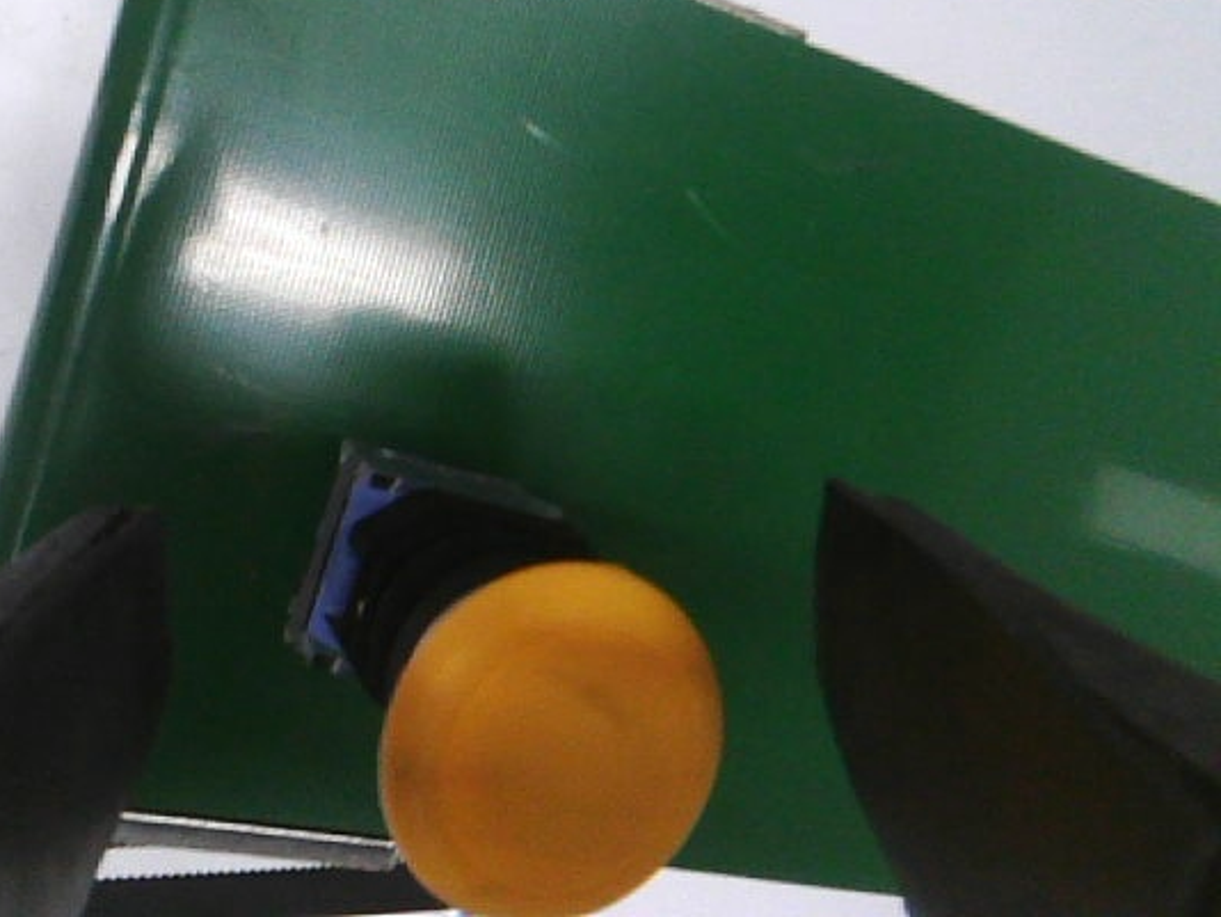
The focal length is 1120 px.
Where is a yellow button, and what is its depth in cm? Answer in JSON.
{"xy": [552, 732], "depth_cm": 11.2}
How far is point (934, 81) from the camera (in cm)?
28.7
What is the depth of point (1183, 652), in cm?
23.9
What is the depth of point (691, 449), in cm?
20.1
